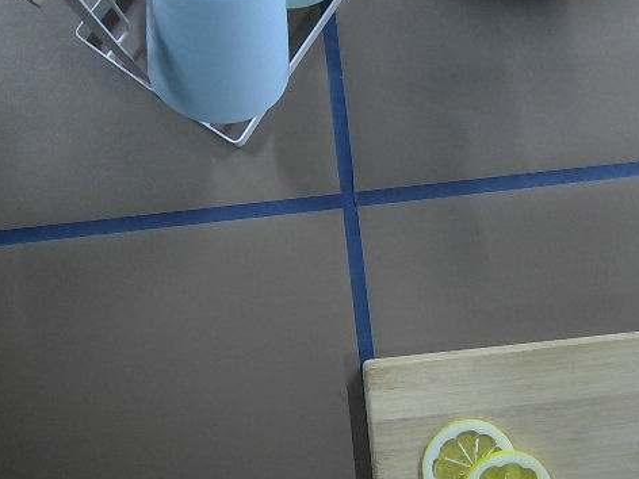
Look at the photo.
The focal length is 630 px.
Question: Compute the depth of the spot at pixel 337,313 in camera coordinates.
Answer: Maybe 16.1 inches.

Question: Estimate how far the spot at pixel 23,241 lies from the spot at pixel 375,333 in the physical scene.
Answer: My estimate is 9.3 inches.

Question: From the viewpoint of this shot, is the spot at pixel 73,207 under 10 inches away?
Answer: No

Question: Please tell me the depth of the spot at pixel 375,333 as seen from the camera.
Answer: Approximately 16.0 inches.

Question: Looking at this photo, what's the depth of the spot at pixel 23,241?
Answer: Around 16.3 inches.

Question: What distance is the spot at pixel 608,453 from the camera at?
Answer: Approximately 15.2 inches.

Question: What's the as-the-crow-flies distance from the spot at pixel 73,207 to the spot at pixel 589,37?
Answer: roughly 14.2 inches

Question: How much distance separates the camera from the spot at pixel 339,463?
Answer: That's 15.8 inches.

